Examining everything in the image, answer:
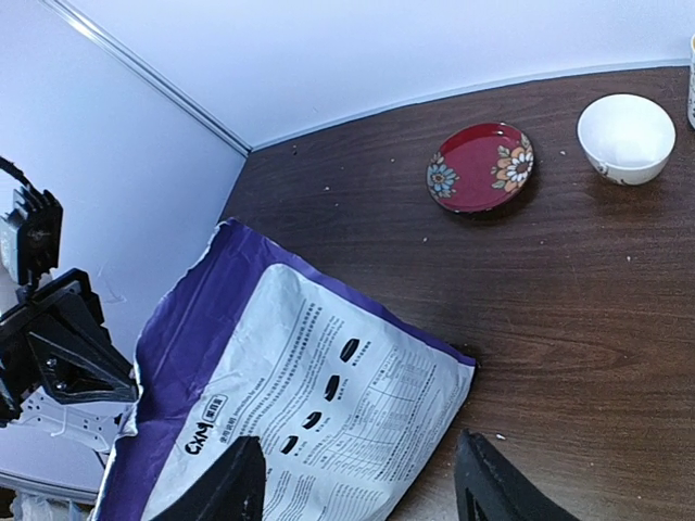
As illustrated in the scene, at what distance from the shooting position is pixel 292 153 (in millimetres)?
814

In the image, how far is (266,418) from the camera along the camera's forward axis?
0.202 metres

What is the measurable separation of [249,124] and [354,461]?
2.825 ft

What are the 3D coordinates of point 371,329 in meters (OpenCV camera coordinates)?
(0.012, 0.047, 0.238)

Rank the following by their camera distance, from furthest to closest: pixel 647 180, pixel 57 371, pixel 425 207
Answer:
pixel 425 207 > pixel 647 180 > pixel 57 371

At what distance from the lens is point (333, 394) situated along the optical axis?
22.3cm

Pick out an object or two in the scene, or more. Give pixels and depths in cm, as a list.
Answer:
- small ceramic bowl (627, 137): 34.7 cm
- wooden table (564, 325): 34.0 cm
- round red plate (480, 165): 48.4 cm

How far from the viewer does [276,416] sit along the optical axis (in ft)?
0.672

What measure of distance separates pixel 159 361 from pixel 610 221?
0.447m

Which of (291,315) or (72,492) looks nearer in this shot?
(291,315)

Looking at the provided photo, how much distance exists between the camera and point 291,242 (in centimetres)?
66.6

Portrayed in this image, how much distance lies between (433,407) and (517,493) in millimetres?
242

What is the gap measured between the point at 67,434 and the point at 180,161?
69.0cm

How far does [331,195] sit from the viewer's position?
0.657 meters

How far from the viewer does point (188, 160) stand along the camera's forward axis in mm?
874

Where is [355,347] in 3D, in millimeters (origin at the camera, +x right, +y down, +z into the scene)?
(2, 57, 230)

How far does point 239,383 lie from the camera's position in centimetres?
19.3

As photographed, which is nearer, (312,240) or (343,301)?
(343,301)
